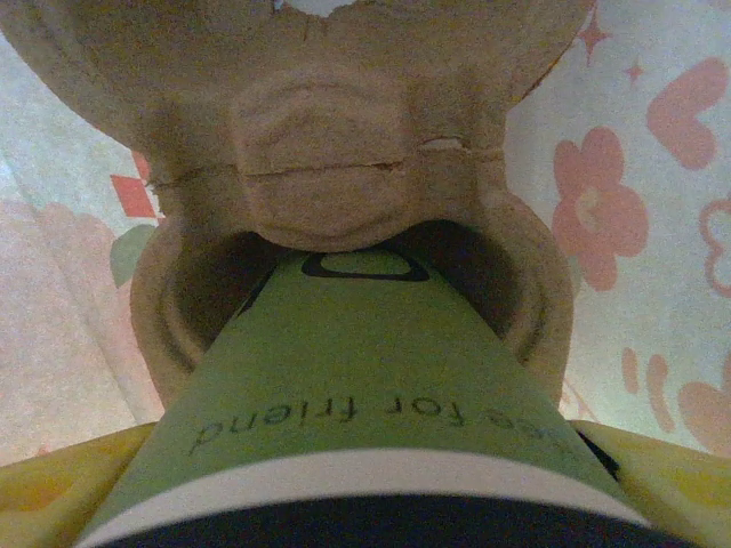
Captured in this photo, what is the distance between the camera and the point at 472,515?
0.045 metres

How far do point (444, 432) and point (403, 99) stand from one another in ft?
0.193

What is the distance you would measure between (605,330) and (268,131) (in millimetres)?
128

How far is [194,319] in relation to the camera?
110 millimetres

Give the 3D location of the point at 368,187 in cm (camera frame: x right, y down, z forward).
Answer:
(0.2, -1.7, 8.9)

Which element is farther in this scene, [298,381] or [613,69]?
[613,69]

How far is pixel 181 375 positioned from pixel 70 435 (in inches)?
4.41

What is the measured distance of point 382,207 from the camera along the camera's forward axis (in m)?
0.090

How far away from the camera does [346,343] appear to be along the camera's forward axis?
70 millimetres

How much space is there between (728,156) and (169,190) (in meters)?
0.144

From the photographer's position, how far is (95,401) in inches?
6.84

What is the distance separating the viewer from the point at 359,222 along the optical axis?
9.2 centimetres

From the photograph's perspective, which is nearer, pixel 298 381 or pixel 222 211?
pixel 298 381

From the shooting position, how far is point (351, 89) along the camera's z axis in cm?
8.2

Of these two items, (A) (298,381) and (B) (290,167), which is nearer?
(A) (298,381)

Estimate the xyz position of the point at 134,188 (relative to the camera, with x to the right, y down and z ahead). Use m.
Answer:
(-0.067, -0.026, 0.133)

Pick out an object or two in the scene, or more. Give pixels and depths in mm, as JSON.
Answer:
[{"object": "cardboard carrier", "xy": [343, 126], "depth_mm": 83}, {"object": "takeout coffee", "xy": [343, 389], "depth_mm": 60}]

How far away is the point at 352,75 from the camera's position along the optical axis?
0.082 meters
